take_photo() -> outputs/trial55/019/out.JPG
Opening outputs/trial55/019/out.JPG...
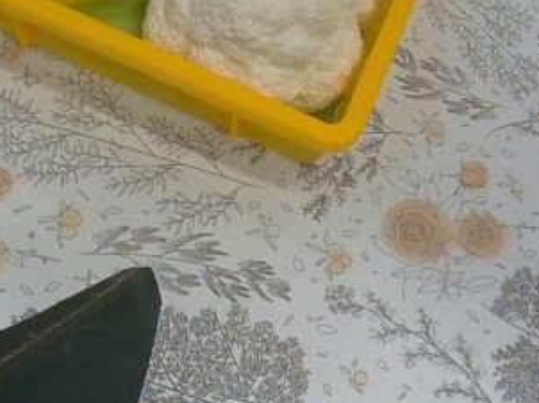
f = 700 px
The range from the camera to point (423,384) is 14.7 inches.
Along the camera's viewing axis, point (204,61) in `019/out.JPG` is 14.2 inches out.
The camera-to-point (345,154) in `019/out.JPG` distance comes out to 16.5 inches.
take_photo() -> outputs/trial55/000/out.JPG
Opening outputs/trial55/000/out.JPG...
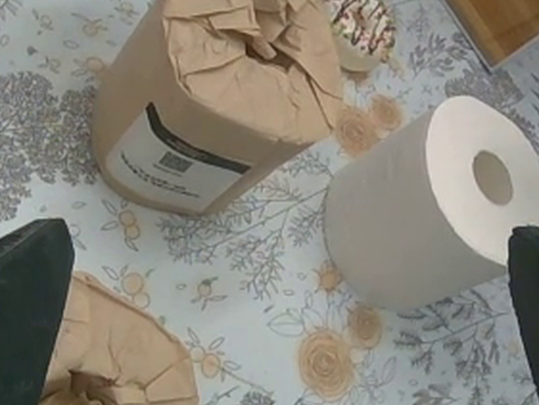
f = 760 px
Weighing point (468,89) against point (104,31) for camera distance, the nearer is point (104,31).
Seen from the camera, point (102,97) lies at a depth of 16.2 inches.
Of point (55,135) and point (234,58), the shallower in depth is point (234,58).
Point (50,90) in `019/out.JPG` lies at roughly 16.1 inches from the camera.
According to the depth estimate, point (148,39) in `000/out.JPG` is 13.9 inches from the camera.
